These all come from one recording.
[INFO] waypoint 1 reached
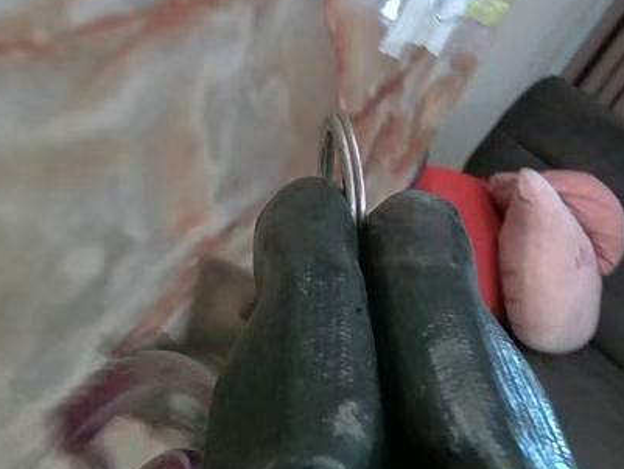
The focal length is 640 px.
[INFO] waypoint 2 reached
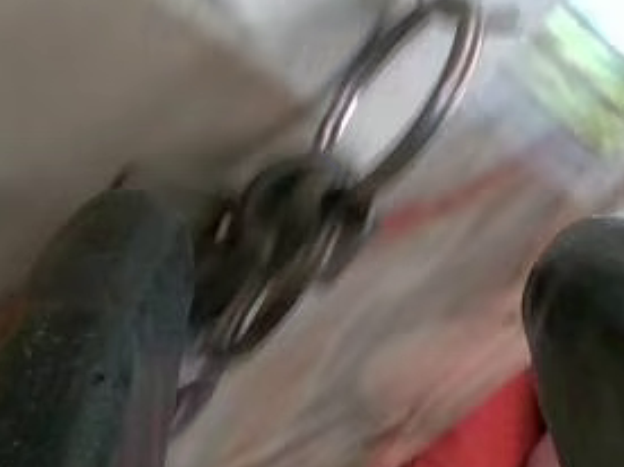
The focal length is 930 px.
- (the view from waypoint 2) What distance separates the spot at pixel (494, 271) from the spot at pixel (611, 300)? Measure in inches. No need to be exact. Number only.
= 10
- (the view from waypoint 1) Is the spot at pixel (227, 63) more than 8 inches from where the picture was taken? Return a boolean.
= true
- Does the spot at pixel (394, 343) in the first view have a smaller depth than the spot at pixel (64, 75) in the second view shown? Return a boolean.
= true
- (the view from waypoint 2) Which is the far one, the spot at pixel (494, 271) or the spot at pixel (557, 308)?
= spot at pixel (494, 271)
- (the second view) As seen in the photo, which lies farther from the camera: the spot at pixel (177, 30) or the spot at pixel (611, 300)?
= spot at pixel (177, 30)
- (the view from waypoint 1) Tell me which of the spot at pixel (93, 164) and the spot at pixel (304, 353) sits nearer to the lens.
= spot at pixel (304, 353)
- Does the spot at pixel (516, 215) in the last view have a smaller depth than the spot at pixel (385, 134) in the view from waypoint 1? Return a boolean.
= true
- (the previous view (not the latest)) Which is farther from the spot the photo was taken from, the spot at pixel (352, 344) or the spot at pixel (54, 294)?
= spot at pixel (54, 294)
